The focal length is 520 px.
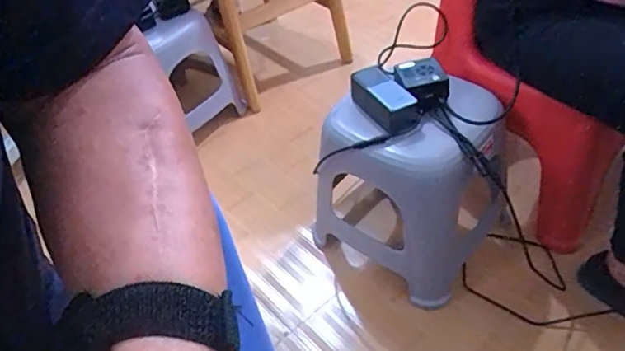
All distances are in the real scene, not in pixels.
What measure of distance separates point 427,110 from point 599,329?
1.514ft

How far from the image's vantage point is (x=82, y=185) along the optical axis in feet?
0.76

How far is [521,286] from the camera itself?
3.137 feet

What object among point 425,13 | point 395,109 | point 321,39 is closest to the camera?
point 395,109

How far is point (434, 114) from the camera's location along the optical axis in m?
0.86

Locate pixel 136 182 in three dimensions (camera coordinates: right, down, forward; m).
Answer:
(-0.079, 0.003, 0.233)

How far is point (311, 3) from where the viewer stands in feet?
5.54

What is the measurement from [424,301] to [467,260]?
12.7 centimetres

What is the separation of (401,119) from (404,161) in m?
0.08

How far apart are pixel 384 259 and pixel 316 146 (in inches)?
20.24

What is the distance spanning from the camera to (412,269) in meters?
0.93

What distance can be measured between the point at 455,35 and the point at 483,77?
11.0 cm

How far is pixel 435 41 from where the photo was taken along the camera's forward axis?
1062mm

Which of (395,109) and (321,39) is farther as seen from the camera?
(321,39)

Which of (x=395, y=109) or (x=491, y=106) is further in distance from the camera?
(x=491, y=106)

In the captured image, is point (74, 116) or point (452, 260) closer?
point (74, 116)

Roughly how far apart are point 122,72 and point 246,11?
5.926 feet

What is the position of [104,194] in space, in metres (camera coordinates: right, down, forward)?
(-0.092, 0.008, 0.229)

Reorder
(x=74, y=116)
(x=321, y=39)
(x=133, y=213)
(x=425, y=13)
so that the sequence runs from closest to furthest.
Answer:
(x=133, y=213)
(x=74, y=116)
(x=425, y=13)
(x=321, y=39)

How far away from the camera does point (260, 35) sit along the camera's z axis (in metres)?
1.96

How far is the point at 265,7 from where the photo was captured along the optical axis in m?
1.89

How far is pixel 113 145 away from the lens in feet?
0.79

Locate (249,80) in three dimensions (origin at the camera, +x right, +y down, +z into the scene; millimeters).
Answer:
(-180, -272, 1491)
